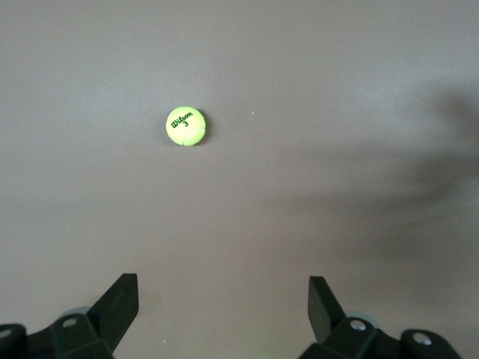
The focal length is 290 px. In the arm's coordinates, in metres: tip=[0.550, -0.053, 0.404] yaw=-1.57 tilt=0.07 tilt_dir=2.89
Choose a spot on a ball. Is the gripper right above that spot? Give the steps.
Ball: pixel (185, 123)
Going straight down, the gripper lands at: (240, 181)
Error right in the image ≈ -0.089 m
Error up in the image ≈ 0.111 m
Image right, in the arm's axes = (cos(yaw), sin(yaw)) = (cos(-1.57), sin(-1.57)) = (0.001, -1.000)
Image up, in the arm's axes = (-sin(yaw), cos(yaw)) = (1.000, 0.001)
Move = error right * image right + error up * image up = -0.089 * (0.001, -1.000) + 0.111 * (1.000, 0.001) = (0.111, 0.089) m
Goal = tip + move = (0.550, -0.053) + (0.111, 0.089) = (0.661, 0.036) m
Length of the move = sqrt(0.111^2 + 0.089^2) = 0.142 m
Lined up (within 0.02 m)? 0.142 >= 0.02, so no
